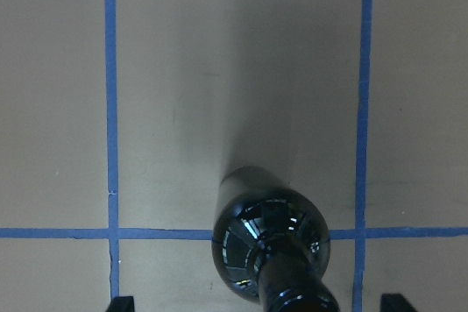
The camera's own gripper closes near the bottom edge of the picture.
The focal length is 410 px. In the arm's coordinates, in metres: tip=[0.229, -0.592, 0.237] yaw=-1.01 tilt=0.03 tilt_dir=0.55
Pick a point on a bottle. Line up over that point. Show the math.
Bottle: at (270, 242)
Going straight down, the gripper lands at: (253, 296)
Gap right in the picture: about 0.013 m
Gap up in the picture: about 0.007 m
Picture right, in the arm's axes = (cos(yaw), sin(yaw)) = (cos(-1.01), sin(-1.01)) = (0.532, -0.847)
Picture up, in the arm's axes = (-sin(yaw), cos(yaw)) = (0.847, 0.532)
Move = gap right * picture right + gap up * picture up = 0.013 * (0.532, -0.847) + 0.007 * (0.847, 0.532) = (0.013, -0.007) m
New position = tip + move = (0.229, -0.592) + (0.013, -0.007) = (0.242, -0.599) m
Length of the move = sqrt(0.013^2 + (-0.007)^2) = 0.015 m
Already lined up (within 0.02 m)? 0.015 < 0.02, so yes
